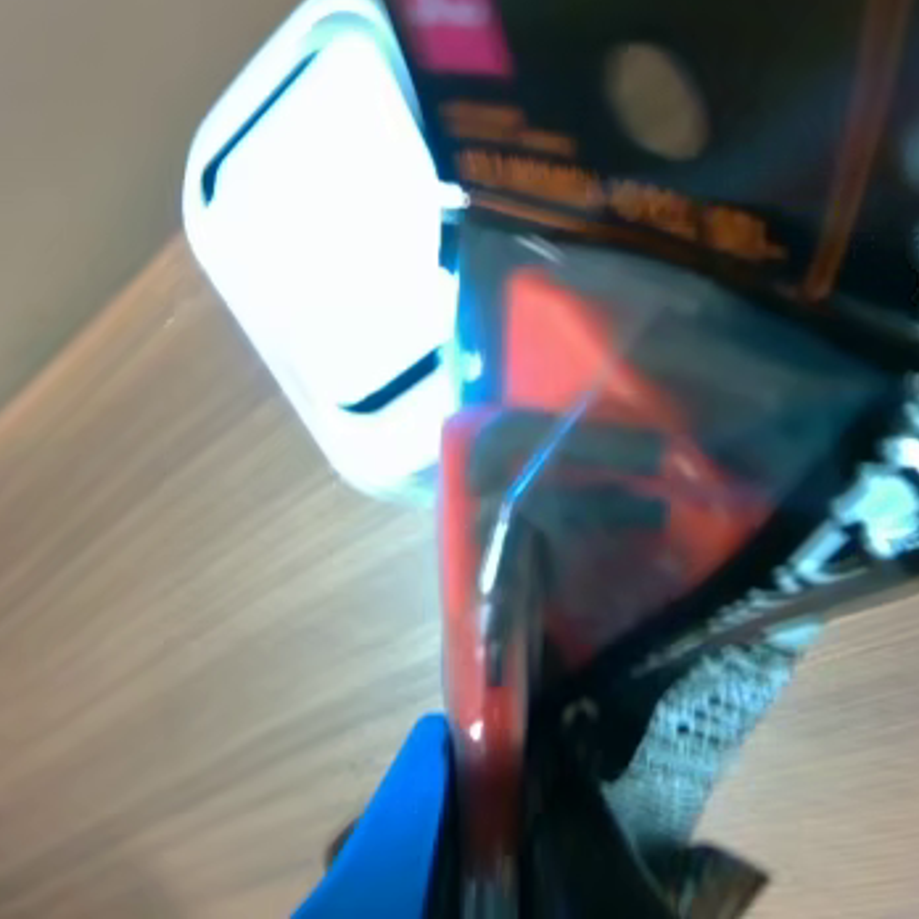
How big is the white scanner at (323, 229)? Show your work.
True size ≈ 12.7 cm
Edges: (258, 50), (420, 492)
Apparent size = √((420 - 258)² + (492 - 50)²) = 471 px
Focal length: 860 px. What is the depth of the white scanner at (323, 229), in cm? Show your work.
Distance = focal length · true size / apparent size = 860 · 12.7 / 471 = 23.2 cm
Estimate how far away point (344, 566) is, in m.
0.33
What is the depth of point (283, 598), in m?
0.35
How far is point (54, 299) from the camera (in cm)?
41.9
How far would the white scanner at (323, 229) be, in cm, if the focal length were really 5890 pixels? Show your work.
Distance = focal length · true size / apparent size = 5890 · 12.7 / 471 = 158.8 cm
